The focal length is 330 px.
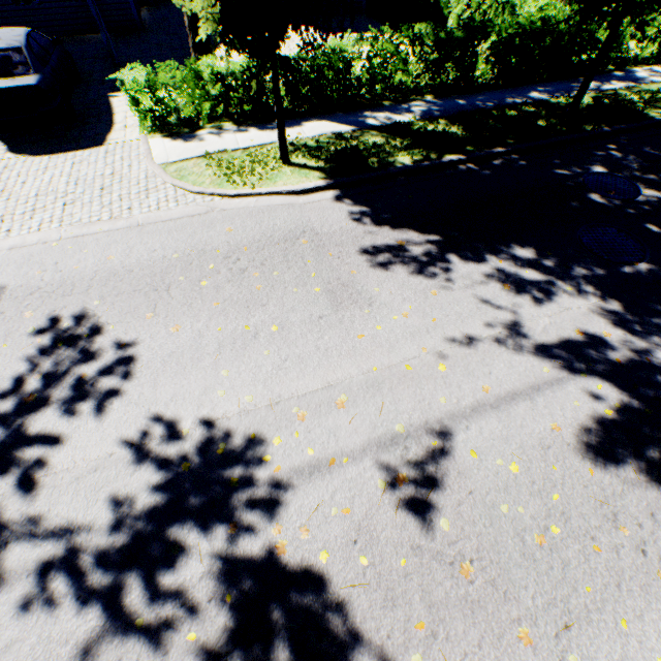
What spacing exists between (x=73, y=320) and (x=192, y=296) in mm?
1731

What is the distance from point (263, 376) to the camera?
444 centimetres

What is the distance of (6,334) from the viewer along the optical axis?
4.81 meters

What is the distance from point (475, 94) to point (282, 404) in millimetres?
10897

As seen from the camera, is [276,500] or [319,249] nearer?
[276,500]

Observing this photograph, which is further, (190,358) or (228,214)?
(228,214)

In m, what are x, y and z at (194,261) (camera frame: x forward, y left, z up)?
(5.71, 2.35, 1.19)

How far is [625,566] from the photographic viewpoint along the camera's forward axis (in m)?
3.24

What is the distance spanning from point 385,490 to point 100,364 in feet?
13.4

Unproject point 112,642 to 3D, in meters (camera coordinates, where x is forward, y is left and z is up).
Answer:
(2.92, 1.93, -2.76)

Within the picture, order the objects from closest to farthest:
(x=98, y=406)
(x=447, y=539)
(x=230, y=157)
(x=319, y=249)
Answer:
(x=447, y=539), (x=98, y=406), (x=319, y=249), (x=230, y=157)

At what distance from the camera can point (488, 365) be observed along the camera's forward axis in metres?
4.56

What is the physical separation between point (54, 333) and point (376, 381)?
4.71 metres

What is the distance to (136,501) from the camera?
3561mm

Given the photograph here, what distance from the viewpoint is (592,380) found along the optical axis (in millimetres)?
4418

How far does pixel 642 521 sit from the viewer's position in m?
3.46

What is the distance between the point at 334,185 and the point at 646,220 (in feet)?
20.3

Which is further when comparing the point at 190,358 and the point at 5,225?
the point at 5,225

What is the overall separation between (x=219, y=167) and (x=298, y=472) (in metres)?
6.61

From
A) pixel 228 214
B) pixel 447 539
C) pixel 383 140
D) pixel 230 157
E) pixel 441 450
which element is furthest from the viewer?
pixel 383 140

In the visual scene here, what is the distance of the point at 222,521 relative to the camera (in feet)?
11.4

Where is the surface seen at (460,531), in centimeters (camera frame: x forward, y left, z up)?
(342, -134, -208)

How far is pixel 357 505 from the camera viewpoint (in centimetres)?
355
